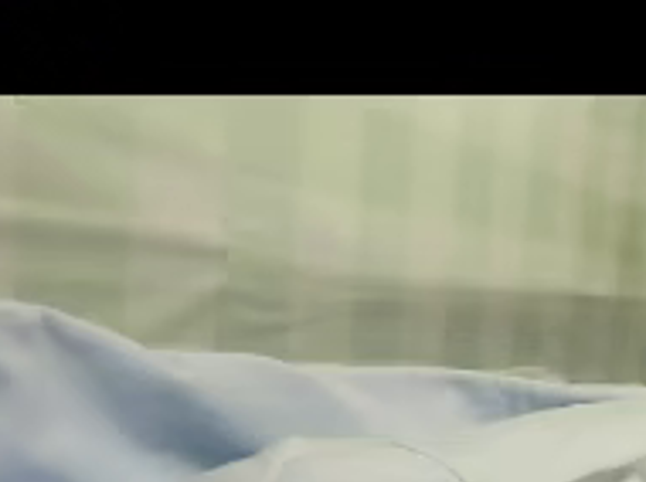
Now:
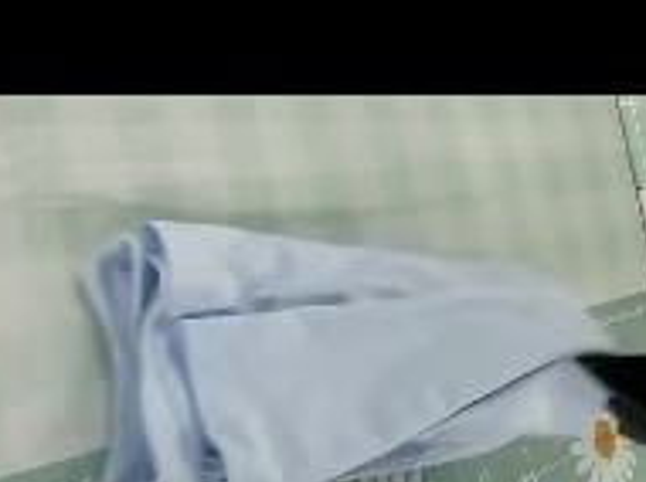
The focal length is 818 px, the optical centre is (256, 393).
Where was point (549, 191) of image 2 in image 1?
out of view
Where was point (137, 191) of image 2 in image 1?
[360, 308]
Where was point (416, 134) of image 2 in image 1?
[609, 278]
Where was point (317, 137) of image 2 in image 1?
[537, 265]
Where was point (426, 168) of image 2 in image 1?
[605, 321]
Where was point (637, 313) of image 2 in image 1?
out of view
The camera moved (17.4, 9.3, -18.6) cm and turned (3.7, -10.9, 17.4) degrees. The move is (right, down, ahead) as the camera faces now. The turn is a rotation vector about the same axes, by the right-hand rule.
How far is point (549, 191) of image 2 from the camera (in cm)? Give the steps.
In image 1: out of view, so can't triangulate
Depth ≈ 80.7 cm
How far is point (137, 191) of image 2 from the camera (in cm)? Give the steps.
In image 1: (360, 308)
Lens distortion: small
Corrected for the turn = (360, 308) rotated by (-3.7, 10.9, -17.4) degrees = (497, 306)
Shift in x = 497 - 137 = 360 px
Pixels from centre = 497 - 256 = 241 px
Depth = (focal length · move right - pixels from centre · move ahead) / shift = (818 · 17.4 - 241 · (-18.6)) / 360 = (14233.2 - (-4482.6)) / 360 = 18715.8 / 360 = 52.0 cm
